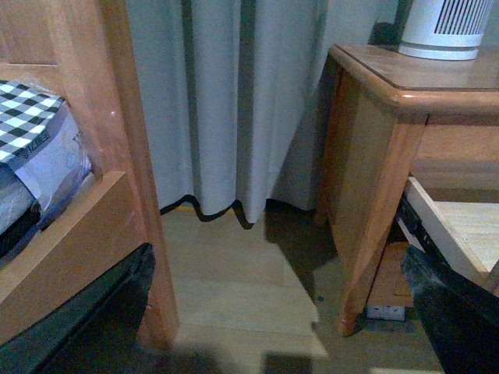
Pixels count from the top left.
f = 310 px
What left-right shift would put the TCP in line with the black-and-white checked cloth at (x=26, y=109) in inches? left by 9.0 inches
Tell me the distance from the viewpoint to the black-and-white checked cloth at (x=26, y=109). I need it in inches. about 12.0 inches
